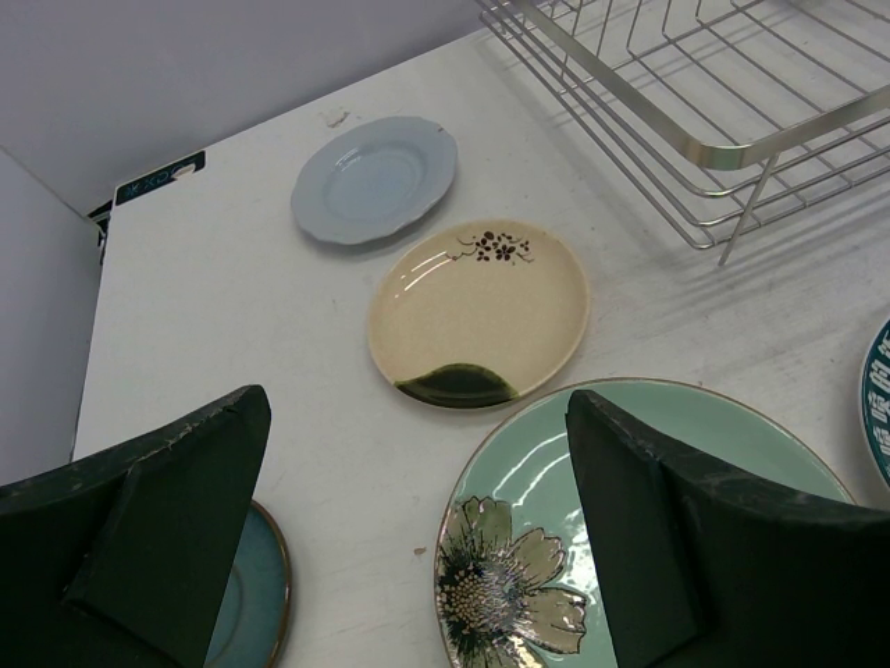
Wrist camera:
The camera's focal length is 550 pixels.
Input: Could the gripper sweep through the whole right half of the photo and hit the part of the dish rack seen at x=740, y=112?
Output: yes
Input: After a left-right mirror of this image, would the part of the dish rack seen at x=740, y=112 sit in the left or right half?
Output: left
